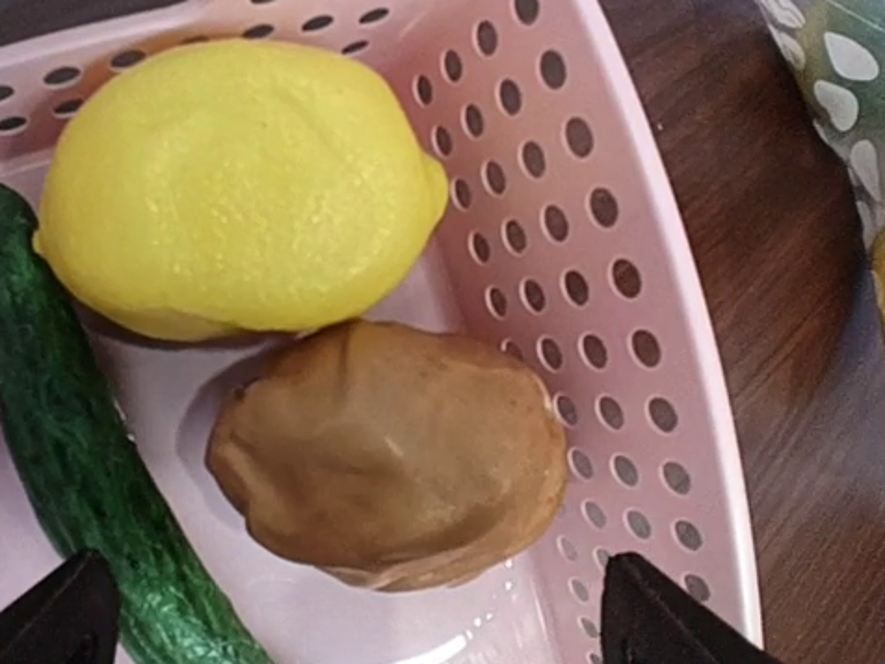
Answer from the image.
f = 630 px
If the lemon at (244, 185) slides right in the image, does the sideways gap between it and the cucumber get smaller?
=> no
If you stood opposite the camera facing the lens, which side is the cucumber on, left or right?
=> right
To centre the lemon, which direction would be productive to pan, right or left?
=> left
